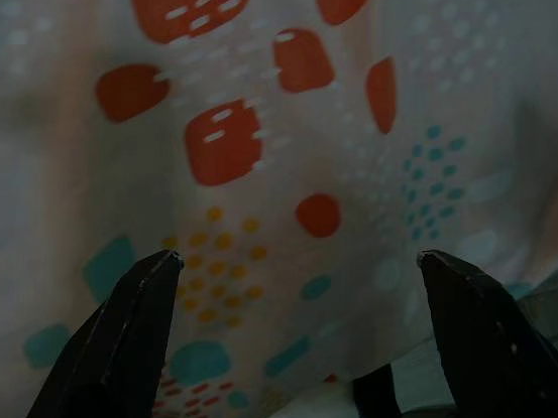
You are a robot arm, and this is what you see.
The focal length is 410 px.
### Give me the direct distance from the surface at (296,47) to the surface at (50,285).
About 5.6 inches.

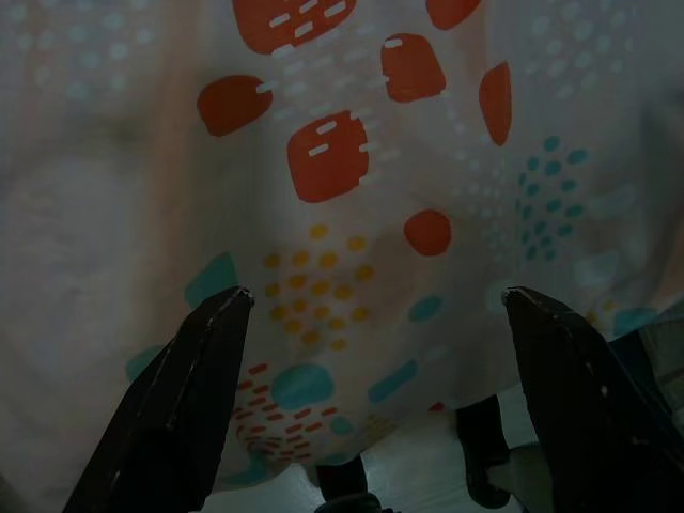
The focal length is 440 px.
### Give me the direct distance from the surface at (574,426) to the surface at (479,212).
About 4.8 inches.

